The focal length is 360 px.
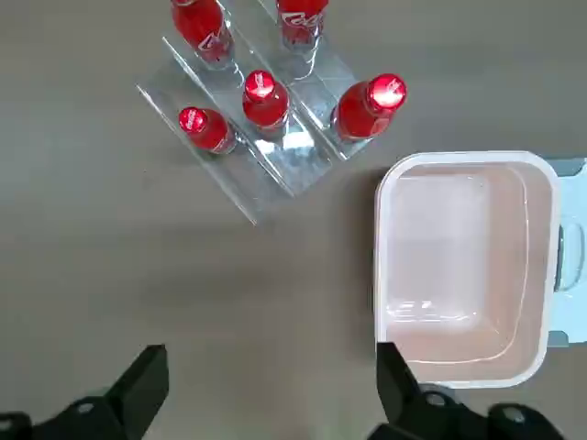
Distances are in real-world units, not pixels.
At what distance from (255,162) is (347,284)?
264 mm

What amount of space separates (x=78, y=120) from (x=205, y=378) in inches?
19.67

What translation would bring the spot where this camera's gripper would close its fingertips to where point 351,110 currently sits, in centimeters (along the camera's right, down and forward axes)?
(5.9, -15.2, 15.6)

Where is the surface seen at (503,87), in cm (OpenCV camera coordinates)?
(33.9, -21.8, 57.3)

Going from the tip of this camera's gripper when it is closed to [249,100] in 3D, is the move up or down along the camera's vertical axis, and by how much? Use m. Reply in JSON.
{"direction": "up", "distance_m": 0.169}

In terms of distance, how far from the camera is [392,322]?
2.057ft

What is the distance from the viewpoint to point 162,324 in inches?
24.99

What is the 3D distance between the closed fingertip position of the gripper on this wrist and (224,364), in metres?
0.546

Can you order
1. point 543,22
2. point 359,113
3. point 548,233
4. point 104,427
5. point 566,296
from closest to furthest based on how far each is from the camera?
point 104,427 < point 359,113 < point 548,233 < point 543,22 < point 566,296

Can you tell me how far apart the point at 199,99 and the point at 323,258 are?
0.337 metres

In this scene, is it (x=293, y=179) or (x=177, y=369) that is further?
(x=177, y=369)

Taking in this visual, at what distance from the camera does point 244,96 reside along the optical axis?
1.112 feet

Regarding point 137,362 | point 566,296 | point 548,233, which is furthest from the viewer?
point 566,296

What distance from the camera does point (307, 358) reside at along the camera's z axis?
64.5cm

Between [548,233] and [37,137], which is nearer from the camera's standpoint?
[548,233]

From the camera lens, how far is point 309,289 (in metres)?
0.625

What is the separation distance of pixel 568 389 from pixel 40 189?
1.005 metres

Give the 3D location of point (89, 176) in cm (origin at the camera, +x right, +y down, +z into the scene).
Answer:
(-34.6, -7.6, 59.5)

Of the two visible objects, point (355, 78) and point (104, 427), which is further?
point (355, 78)

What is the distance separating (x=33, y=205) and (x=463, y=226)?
2.413 feet

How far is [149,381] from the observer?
0.402 ft

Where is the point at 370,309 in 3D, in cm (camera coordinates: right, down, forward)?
(13.4, 15.6, 63.1)

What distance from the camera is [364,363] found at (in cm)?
64.6

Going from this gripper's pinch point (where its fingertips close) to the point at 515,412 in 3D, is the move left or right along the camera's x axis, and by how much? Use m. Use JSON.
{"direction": "right", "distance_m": 0.064}

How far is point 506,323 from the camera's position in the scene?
22.35 inches

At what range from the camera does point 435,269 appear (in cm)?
61.7

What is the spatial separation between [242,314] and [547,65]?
25.76 inches
